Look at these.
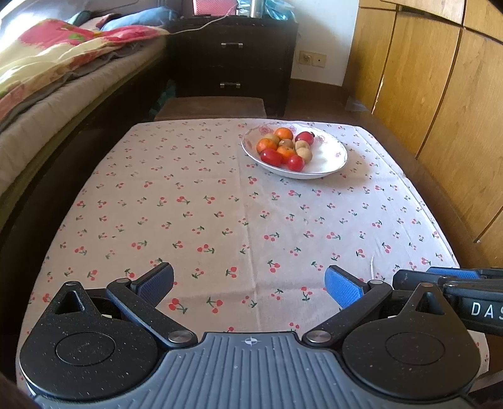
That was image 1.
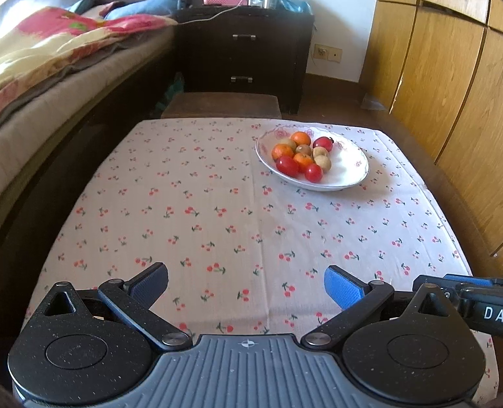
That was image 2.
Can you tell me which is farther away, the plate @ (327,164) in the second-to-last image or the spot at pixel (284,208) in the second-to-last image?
The plate @ (327,164) in the second-to-last image.
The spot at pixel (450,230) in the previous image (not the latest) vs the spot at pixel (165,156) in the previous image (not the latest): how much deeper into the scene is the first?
0.198 meters.
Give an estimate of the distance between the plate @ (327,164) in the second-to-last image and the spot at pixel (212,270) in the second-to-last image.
0.274 meters.
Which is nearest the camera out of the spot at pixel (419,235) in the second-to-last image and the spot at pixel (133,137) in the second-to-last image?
The spot at pixel (419,235) in the second-to-last image.
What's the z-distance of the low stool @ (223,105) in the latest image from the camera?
0.555 meters.
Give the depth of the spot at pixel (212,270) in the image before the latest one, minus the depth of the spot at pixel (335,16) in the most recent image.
-0.776 meters.
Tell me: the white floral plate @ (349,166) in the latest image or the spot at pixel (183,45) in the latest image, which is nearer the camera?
The white floral plate @ (349,166) in the latest image.
